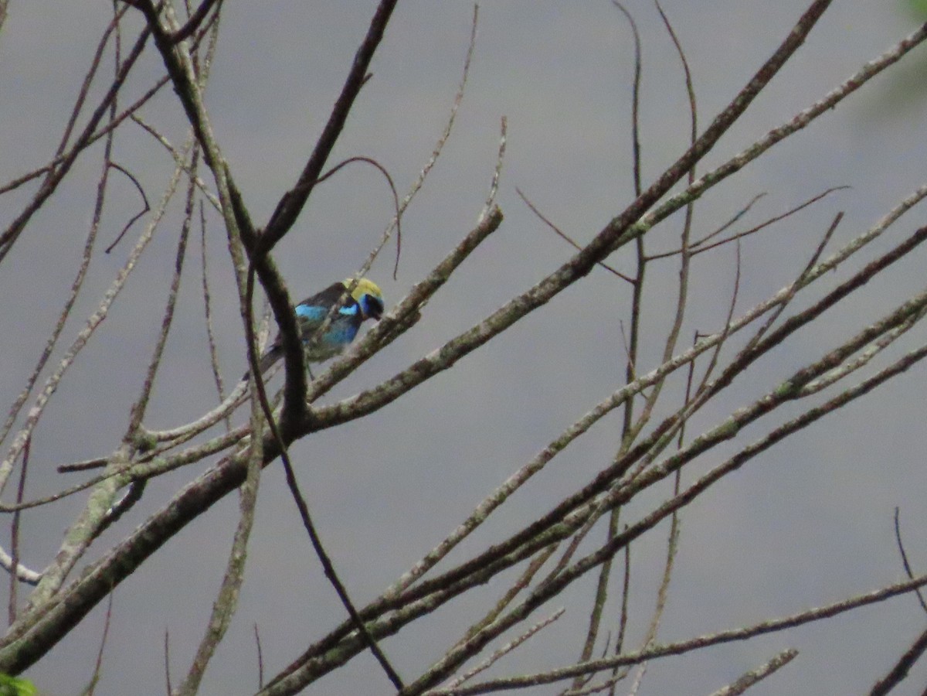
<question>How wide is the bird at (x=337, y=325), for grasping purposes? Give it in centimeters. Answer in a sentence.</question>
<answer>The width of the bird at (x=337, y=325) is 5.1 centimeters.</answer>
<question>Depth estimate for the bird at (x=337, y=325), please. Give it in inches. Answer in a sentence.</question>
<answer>The bird at (x=337, y=325) sits 61.6 inches from the camera.</answer>
